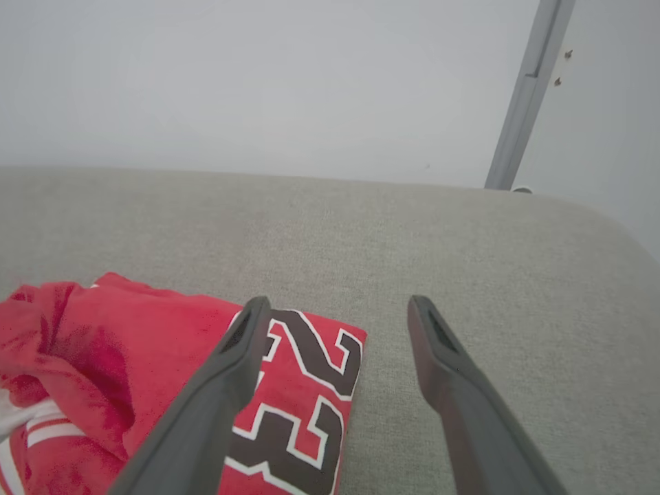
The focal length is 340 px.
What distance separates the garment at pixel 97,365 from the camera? 16.7 cm
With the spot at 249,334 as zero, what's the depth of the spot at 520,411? 10.9 cm
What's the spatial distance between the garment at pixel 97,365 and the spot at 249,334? 12.9 cm
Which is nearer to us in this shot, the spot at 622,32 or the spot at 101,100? the spot at 622,32
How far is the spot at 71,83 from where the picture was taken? 55.5 cm
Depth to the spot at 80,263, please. 29.8 cm
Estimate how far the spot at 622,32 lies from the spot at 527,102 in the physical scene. 14.0 cm
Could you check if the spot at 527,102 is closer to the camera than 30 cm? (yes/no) no
